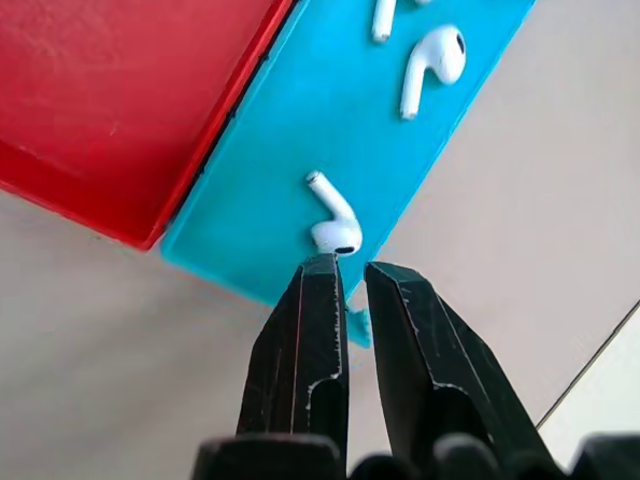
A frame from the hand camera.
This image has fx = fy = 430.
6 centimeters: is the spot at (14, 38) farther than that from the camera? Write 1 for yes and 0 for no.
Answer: 1
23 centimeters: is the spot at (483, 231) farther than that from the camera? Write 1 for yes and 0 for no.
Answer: 0
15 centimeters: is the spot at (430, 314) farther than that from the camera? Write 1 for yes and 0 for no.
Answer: 0
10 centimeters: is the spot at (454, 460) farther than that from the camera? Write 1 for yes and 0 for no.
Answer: 0
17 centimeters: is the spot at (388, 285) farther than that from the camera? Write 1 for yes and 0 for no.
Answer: 0
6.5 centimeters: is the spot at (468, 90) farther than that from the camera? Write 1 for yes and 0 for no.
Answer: 1
